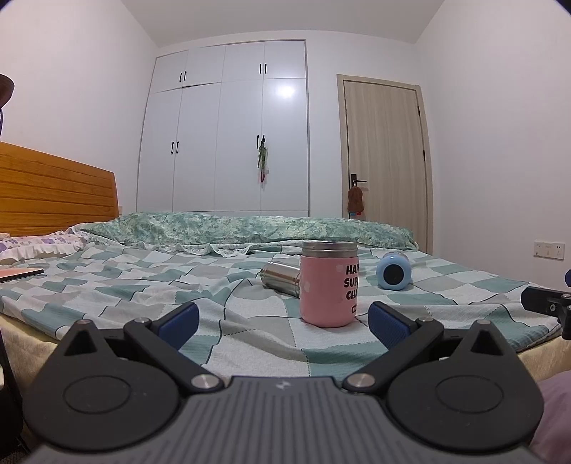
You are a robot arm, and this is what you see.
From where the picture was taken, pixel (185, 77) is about 2.3 m away.
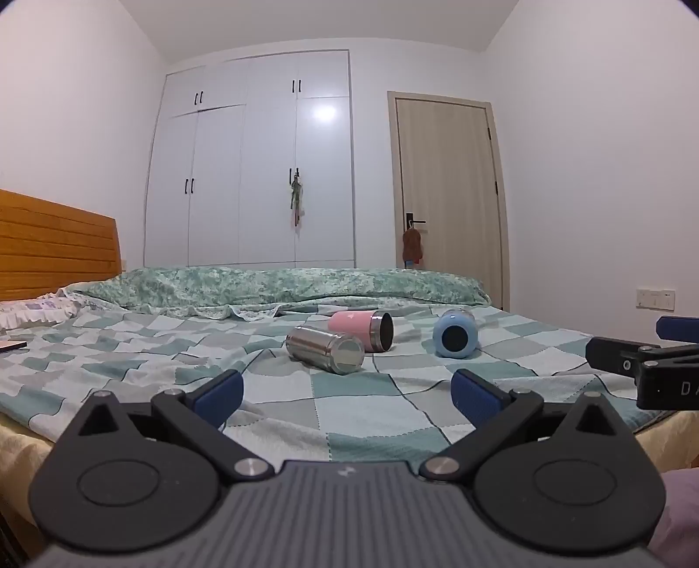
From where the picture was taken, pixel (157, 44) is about 1.9 m away.
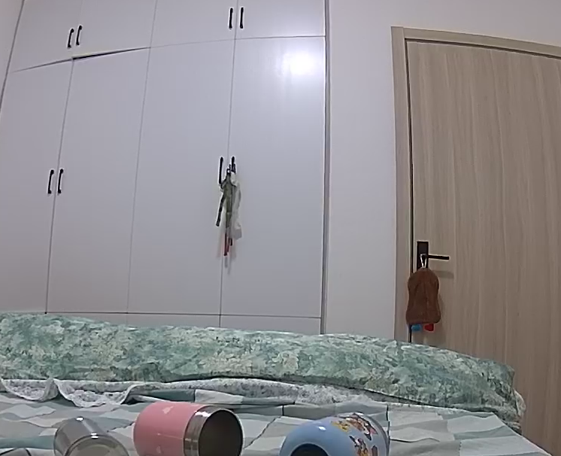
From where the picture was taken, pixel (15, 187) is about 2.6 m away.
